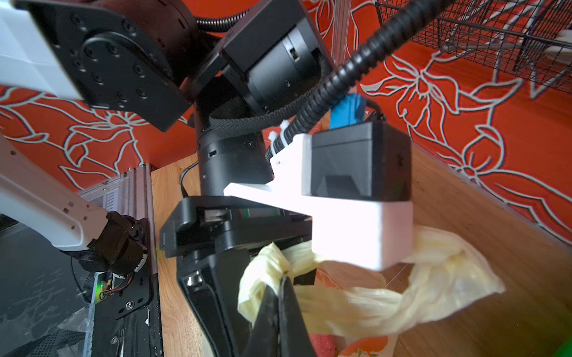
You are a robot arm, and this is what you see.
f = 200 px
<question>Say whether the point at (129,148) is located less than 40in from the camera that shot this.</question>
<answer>yep</answer>
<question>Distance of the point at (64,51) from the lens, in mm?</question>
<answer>It's about 109mm away.</answer>
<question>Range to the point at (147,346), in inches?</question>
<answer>Approximately 13.9in.</answer>
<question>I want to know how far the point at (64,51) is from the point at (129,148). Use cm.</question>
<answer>That's roughly 59.9cm.</answer>
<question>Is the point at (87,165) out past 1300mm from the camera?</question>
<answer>nope</answer>
